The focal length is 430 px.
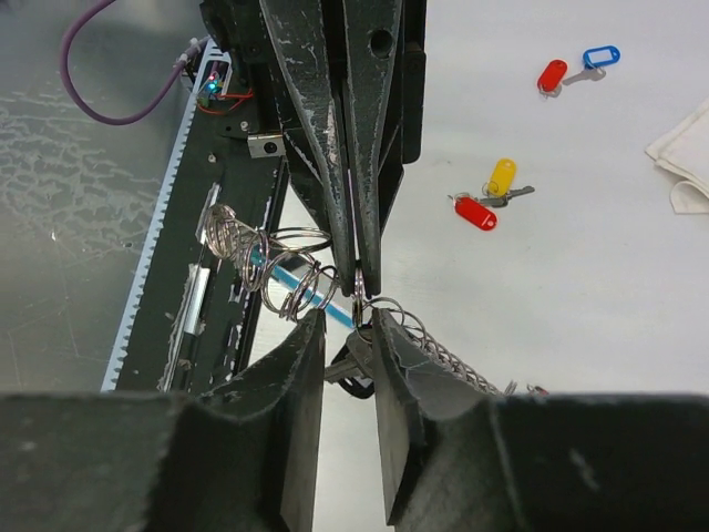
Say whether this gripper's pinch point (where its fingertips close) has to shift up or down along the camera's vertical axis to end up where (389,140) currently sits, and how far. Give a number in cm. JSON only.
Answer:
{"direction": "up", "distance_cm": 6.4}

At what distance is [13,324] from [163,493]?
543mm

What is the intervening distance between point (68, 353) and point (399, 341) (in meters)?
0.45

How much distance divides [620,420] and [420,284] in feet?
1.37

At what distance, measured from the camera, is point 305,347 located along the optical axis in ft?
0.34

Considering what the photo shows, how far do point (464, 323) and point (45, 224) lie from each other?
470mm

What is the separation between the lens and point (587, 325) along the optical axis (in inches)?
16.89

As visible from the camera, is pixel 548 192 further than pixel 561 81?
No

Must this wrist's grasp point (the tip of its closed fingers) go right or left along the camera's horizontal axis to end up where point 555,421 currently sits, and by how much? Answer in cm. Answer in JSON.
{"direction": "right", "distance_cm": 1.8}

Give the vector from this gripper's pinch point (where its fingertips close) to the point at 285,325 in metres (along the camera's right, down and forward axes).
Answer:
(-0.068, 0.042, 0.291)

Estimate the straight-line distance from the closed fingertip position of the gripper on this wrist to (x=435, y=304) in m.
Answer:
0.30

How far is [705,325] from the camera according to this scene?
16.70 inches

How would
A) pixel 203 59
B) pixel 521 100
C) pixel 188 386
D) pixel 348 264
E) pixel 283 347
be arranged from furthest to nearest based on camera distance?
pixel 203 59 > pixel 521 100 > pixel 188 386 > pixel 348 264 > pixel 283 347

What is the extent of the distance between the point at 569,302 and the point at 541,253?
57mm

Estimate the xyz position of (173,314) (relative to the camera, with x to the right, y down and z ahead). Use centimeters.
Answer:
(-18.7, 4.8, 44.4)

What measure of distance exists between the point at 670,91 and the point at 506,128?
19.9 cm

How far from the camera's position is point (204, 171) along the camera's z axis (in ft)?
1.60

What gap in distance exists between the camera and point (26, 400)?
0.04m

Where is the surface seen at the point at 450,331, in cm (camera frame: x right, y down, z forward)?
(9.6, 6.4, 43.2)

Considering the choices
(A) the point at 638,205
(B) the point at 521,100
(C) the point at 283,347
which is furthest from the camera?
(B) the point at 521,100

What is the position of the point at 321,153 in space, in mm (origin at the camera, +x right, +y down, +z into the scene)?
(-10, -36, 138)

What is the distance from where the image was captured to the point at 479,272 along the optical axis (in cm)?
44.9

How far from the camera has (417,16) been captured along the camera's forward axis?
15.9cm

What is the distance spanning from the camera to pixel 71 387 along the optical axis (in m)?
0.43

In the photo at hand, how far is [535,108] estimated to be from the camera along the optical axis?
19.71 inches

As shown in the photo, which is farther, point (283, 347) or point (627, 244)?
point (627, 244)

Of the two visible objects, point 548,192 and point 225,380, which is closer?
point 225,380
